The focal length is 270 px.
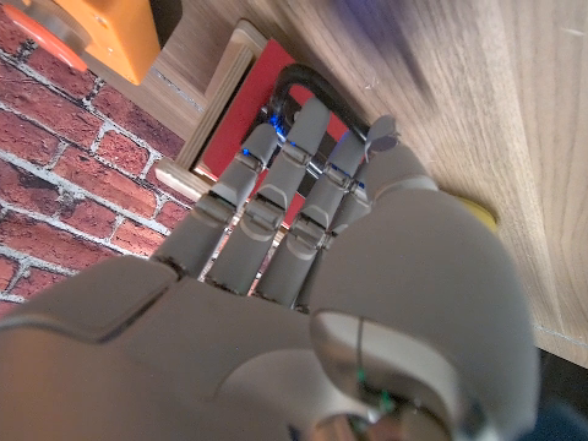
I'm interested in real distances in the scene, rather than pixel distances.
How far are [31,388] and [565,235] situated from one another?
0.298 metres

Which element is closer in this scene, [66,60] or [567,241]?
[66,60]

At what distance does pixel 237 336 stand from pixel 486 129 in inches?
6.86

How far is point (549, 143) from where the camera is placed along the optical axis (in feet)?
0.471

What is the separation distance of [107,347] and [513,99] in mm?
185

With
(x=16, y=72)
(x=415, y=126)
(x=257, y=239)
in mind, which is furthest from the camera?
(x=16, y=72)

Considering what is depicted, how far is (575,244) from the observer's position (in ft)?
0.673

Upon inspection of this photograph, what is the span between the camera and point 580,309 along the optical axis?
0.302 metres

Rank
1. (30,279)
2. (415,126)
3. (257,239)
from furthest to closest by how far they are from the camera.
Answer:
1. (30,279)
2. (415,126)
3. (257,239)

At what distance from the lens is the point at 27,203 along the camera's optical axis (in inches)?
20.07

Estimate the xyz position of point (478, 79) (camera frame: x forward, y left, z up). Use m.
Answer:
(0.135, -0.092, 0.065)

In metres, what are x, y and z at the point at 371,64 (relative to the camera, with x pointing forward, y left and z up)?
(0.162, -0.046, 0.085)

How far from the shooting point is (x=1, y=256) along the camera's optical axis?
0.497 m

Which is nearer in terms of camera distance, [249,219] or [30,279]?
[249,219]

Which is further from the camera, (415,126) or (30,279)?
(30,279)

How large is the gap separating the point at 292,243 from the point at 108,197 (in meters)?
0.592

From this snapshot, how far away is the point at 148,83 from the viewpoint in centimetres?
41.0

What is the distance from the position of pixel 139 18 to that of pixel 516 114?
8.51 inches

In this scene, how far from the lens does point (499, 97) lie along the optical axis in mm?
137

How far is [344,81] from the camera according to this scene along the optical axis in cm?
18.6

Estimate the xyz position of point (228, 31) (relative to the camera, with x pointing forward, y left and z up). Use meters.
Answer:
(0.207, 0.048, 0.129)

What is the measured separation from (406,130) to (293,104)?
93mm

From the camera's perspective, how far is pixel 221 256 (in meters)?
0.108
